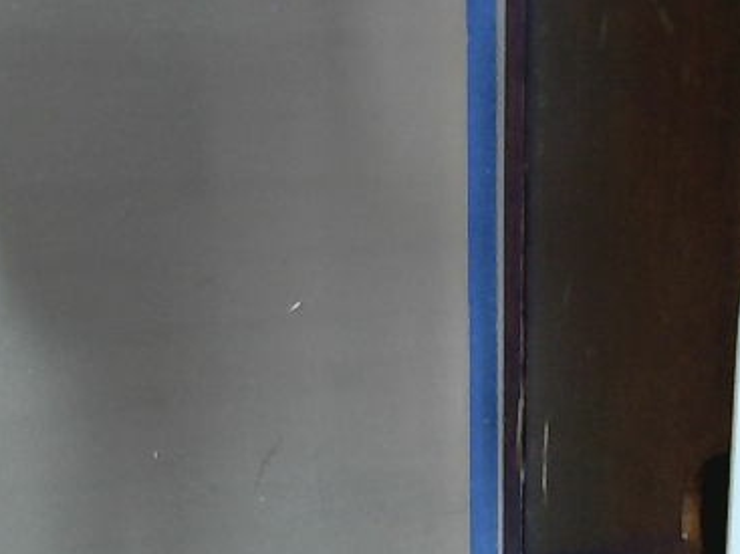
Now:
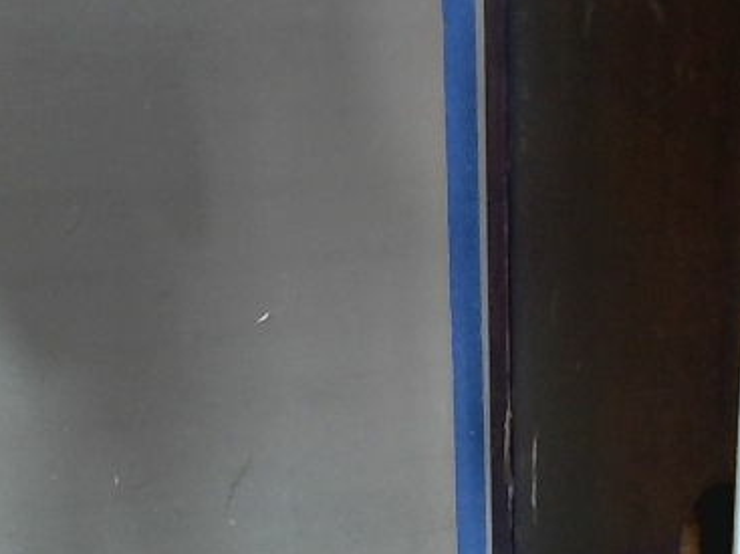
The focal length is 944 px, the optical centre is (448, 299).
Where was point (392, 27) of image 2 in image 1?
[420, 39]
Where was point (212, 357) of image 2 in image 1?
[247, 342]
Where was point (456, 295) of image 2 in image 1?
[474, 290]
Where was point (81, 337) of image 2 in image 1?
[127, 319]
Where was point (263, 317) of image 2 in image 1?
[294, 305]
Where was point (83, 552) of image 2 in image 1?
[122, 523]
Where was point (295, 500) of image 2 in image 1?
[320, 480]
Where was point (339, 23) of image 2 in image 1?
[372, 34]
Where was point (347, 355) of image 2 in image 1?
[372, 344]
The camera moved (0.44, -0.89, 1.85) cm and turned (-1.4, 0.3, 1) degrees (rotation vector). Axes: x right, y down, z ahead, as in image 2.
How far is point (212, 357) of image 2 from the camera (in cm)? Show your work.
In image 1: (247, 342)
Lens distortion: small
With the camera's turn undone = (247, 342) rotated by (1.4, -0.3, -1) degrees = (243, 322)
Disparity in y = 322 - 357 = -35 px
Pixels from centre = 322 - 299 = 23 px
Depth = (focal length × move down - pixels from centre × move ahead) / disparity = (944 × (-0.89) - 23 × 1.85) / (-35) = (-840.16 - 42.55) / (-35) = -882.71 / (-35) = 25.2 cm
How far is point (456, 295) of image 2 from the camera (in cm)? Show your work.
In image 1: (474, 290)
Lens distortion: small
With the camera's turn undone = (474, 290) rotated by (1.4, -0.3, -1) degrees = (469, 267)
Disparity in y = 267 - 295 = -28 px
Pixels from centre = 267 - 299 = -32 px
Depth = (focal length × move down - pixels from centre × move ahead) / disparity = (944 × (-0.89) - (-32) × 1.85) / (-28) = (-840.16 - (-59.2)) / (-28) = -780.96 / (-28) = 27.9 cm
